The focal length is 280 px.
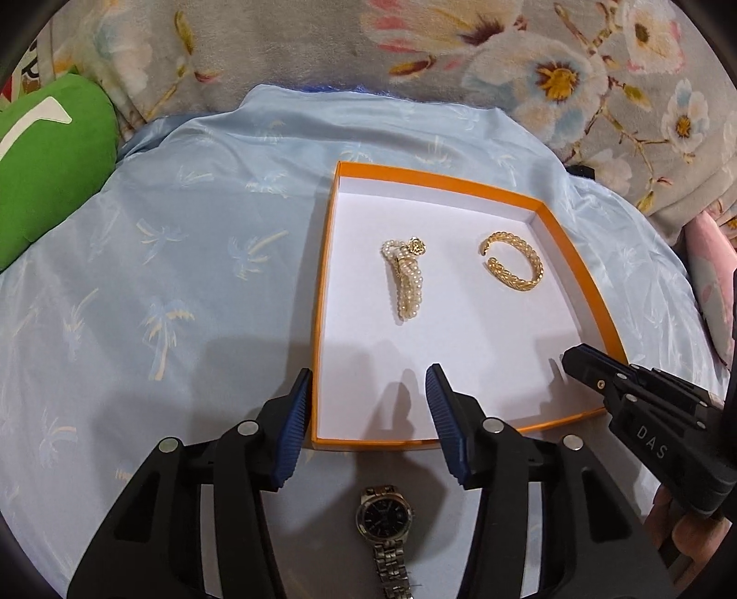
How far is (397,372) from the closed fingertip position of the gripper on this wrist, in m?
0.020

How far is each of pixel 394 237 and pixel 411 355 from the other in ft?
0.311

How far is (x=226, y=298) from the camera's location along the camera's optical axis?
0.154m

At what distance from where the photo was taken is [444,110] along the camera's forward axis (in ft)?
0.880

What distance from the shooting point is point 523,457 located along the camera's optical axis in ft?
0.195

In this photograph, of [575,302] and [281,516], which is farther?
[575,302]

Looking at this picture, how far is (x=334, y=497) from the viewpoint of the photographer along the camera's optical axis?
0.328 feet

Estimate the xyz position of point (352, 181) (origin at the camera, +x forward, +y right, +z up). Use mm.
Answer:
(223, -13, 99)

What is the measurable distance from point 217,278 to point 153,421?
0.315 feet

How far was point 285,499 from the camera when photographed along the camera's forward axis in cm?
9.5

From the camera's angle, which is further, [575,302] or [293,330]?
[575,302]

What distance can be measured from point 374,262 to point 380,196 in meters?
0.079

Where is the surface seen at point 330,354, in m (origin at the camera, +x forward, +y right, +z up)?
(0.144, -0.020, -0.029)

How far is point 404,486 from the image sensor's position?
0.107m

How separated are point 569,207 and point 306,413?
337 millimetres

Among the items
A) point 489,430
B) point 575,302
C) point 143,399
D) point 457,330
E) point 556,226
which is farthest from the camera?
point 556,226

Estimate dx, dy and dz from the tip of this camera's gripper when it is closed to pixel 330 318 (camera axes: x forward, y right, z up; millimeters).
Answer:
(27, -21, 24)

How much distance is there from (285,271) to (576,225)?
1.005ft

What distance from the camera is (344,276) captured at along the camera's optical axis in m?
0.178

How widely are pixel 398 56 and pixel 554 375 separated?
0.357m

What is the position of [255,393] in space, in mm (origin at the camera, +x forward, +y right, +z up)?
(124, -55, -46)

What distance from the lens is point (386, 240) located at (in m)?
0.204

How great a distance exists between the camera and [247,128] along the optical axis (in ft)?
0.821

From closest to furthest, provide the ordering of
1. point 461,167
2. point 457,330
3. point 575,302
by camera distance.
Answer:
point 457,330, point 575,302, point 461,167

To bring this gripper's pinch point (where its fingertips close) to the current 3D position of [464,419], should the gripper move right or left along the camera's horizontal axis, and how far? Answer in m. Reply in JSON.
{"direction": "right", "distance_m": 0.031}

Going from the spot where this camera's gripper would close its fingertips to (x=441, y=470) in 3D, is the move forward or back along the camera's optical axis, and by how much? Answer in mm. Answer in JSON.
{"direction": "back", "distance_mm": 18}

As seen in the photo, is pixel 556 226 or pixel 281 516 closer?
pixel 281 516
